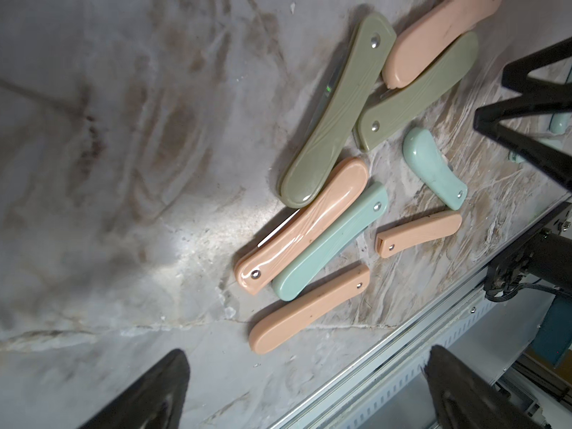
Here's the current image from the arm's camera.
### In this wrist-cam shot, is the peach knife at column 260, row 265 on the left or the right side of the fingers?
left

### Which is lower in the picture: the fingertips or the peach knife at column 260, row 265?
the fingertips

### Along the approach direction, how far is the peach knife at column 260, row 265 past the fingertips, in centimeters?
approximately 4.8 centimeters

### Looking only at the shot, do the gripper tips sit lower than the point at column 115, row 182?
yes

